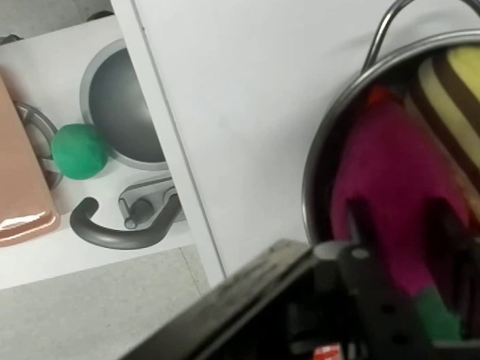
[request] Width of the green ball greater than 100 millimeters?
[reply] no
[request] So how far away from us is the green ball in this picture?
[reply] 581 millimeters
